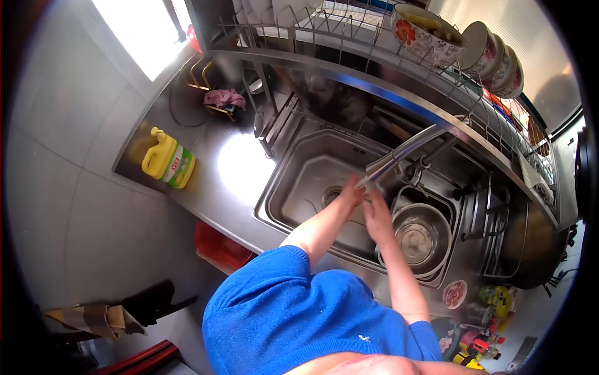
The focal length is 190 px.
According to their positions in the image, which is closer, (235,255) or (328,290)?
(328,290)

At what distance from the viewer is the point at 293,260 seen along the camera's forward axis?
0.963ft

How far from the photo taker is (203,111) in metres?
0.65

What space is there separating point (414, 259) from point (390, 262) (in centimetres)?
35.9

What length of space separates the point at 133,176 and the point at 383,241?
2.679 feet

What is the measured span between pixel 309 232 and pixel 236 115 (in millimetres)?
540

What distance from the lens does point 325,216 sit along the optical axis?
46.1cm

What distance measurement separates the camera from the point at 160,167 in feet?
1.60

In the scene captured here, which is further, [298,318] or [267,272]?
[267,272]

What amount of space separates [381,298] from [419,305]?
358 mm

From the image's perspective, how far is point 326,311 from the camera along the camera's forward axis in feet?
0.64

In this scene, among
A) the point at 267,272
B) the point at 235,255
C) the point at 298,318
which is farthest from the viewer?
the point at 235,255

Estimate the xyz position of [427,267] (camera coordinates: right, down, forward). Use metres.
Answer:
(0.472, 0.334, 0.523)

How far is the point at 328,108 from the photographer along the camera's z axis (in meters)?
0.48

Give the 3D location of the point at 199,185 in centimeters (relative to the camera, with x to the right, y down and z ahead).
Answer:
(-37.9, 3.5, 66.7)

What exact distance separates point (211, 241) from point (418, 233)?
2.946ft

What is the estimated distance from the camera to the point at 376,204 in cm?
46.1

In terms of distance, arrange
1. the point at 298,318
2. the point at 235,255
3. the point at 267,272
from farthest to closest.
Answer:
1. the point at 235,255
2. the point at 267,272
3. the point at 298,318

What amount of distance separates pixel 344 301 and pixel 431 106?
27.6 centimetres

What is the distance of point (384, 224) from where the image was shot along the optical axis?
0.43 metres

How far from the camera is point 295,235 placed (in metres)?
0.41

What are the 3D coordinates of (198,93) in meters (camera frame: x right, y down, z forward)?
(-0.362, -0.300, 0.584)
